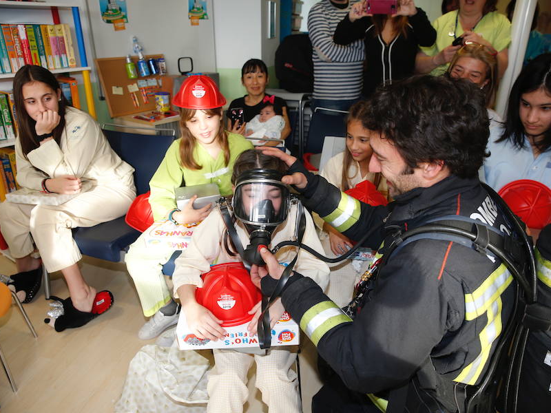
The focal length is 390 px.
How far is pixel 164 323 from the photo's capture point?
2.29 m

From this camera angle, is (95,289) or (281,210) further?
(95,289)

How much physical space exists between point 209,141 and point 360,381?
5.14 feet

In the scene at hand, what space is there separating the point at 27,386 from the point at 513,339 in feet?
7.42

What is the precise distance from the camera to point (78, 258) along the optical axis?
2.36 m

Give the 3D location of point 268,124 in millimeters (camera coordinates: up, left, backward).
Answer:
(761, 62, -3566)

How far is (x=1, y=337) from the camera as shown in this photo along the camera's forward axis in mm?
2340

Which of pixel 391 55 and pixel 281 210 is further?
pixel 391 55

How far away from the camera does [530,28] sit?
276 centimetres

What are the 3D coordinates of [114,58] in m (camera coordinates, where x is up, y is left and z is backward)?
(1.46, 1.59, -3.77)

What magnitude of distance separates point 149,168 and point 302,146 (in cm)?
168

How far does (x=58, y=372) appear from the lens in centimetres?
210

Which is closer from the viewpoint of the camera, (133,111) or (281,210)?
(281,210)

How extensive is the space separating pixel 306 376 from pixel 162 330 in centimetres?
90

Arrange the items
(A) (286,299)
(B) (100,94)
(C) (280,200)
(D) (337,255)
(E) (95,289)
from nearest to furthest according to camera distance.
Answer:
(A) (286,299) < (C) (280,200) < (D) (337,255) < (E) (95,289) < (B) (100,94)

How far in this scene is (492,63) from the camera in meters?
2.30

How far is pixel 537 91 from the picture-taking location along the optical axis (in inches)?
71.7

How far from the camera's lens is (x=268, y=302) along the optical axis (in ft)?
4.20

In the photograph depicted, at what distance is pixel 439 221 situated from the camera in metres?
1.01

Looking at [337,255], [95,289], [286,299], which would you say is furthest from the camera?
[95,289]

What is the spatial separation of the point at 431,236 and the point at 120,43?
12.8ft

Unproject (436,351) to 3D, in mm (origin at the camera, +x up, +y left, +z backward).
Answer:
(-402, -445, -1078)

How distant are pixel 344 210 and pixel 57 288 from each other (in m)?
2.30
